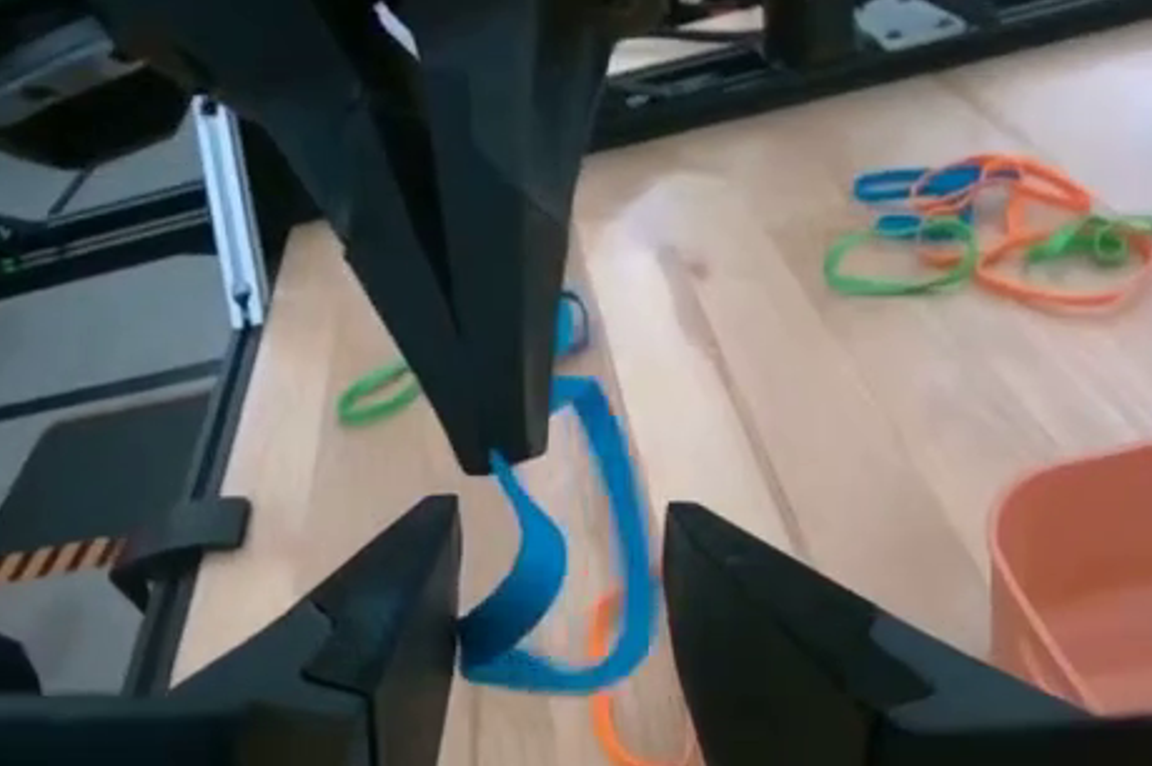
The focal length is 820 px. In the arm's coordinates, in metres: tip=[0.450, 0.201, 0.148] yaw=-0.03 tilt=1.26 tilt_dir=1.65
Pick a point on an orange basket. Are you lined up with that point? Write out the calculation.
Orange basket: pixel (1143, 534)
Spot straight below the gripper: below the image
Offset right in the image ~ 0.133 m
Offset up in the image ~ 0.072 m
Image right, in the arm's axes = (cos(yaw), sin(yaw)) = (cos(-0.03), sin(-0.03)) = (1.000, -0.030)
Image up, in the arm's axes = (-sin(yaw), cos(yaw)) = (0.030, 1.000)
Move = offset right * image right + offset up * image up = 0.133 * (1.000, -0.030) + 0.072 * (0.030, 1.000) = (0.135, 0.068) m
Target = tip + move = (0.450, 0.201) + (0.135, 0.068) = (0.585, 0.269) m
Distance to move = sqrt(0.135**2 + 0.068**2) = 0.151 m
Lined up (within 0.02 m)? 0.151 >= 0.02, so no
